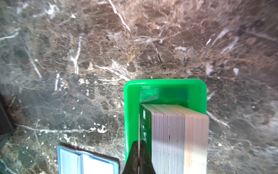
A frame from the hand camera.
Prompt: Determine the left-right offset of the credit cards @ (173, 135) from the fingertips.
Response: right 40 mm

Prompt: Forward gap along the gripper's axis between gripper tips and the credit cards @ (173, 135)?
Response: 13 mm

